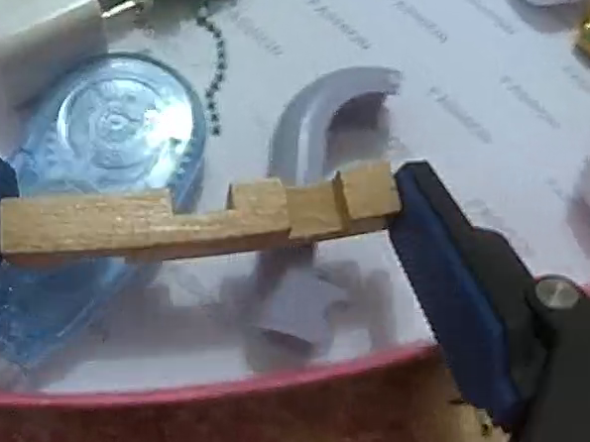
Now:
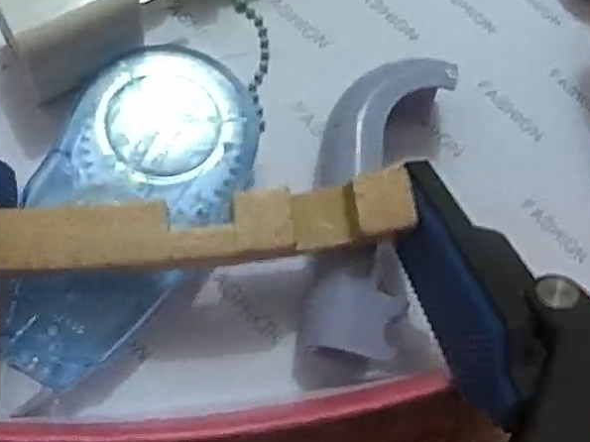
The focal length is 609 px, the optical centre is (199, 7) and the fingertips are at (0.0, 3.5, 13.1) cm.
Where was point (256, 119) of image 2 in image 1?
[209, 122]
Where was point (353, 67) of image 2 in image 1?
[304, 74]
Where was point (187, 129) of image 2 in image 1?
[143, 130]
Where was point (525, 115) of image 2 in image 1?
[474, 119]
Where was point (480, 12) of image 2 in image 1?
[433, 22]
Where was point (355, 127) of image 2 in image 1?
[299, 129]
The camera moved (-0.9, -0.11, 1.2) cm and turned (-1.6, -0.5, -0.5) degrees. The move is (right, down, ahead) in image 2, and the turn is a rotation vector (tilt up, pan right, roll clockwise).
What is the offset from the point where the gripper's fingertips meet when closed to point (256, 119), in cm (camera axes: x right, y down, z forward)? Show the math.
Match in image 1: (209, 122)
Lens distortion: small
Corrected for the turn = (209, 122) rotated by (1.6, 0.5, 0.5) degrees = (213, 105)
Parallax in x = 213 - 256 = -43 px
Pixels from centre = 213 - 199 = 14 px
Depth = (focal length * move right - pixels from centre * move ahead) / parallax = (609 * (-0.9) - 14 * 1.2) / (-43) = (-548.1 - 16.8) / (-43) = -564.9 / (-43) = 13.1 cm
Right of the camera = (x - centre x) * depth / focal length = (256 - 199) * 13.1 / 609 = 1.2 cm
Down from the camera = (y - centre y) * depth / focal length = (119 - 7) * 13.1 / 609 = 2.4 cm
From the fingertips = (right, down, depth) - fingertips = (1.2, 2.4, 13.1) - (0.0, 3.5, 13.1) = (1.2, -1.1, 0.0) cm
If I closed now, would that point be between the fingertips? maybe
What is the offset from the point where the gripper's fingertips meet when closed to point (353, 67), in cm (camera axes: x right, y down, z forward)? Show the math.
Match in image 1: (304, 74)
Lens distortion: too large to triangulate
Estimated depth ~ 15.0 cm
Right of the camera = (x - centre x) * depth / focal length = (353 - 199) * 15.0 / 609 = 3.8 cm
Down from the camera = (y - centre y) * depth / focal length = (67 - 7) * 15.0 / 609 = 1.5 cm
From the fingertips = (right, down, depth) - fingertips = (3.8, 1.5, 15.0) - (0.0, 3.5, 13.1) = (3.8, -2.0, 1.9) cm
If I closed now, would that point be between the fingertips? no
